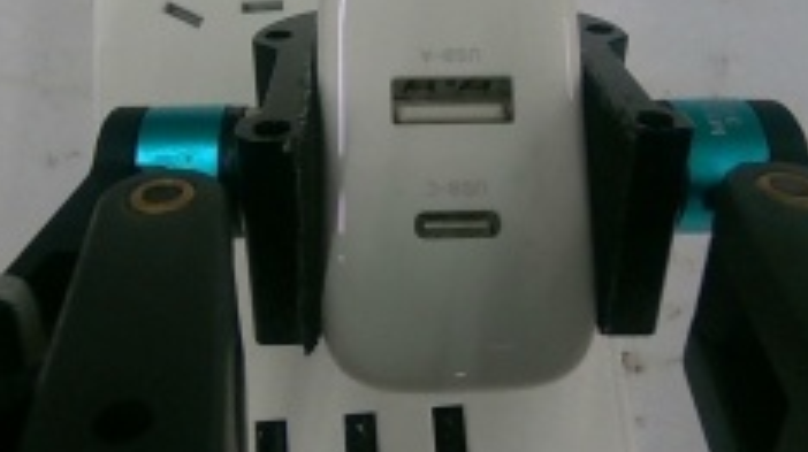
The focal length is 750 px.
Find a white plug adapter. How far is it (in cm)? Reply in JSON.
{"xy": [457, 295], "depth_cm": 9.3}
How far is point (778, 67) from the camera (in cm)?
16.3
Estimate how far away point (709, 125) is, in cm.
9.0
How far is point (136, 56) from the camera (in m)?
0.13
